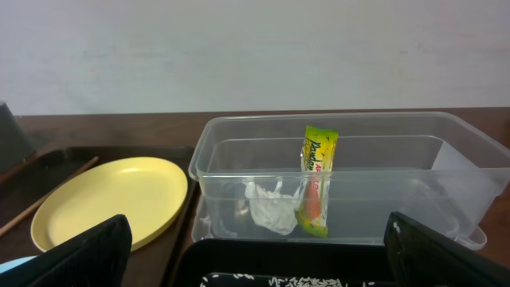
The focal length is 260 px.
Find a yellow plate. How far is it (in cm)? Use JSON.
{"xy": [135, 187], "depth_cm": 38.0}
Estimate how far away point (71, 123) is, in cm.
60.5
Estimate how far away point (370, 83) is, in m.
0.572
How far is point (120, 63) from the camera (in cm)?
58.3
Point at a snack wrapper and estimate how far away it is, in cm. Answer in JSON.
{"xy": [321, 139], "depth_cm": 32.7}
